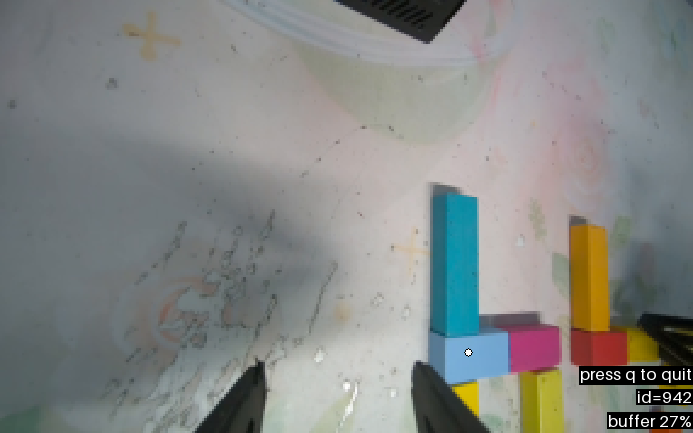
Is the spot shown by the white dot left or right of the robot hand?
right
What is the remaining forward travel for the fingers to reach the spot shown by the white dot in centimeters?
about 4.4 cm
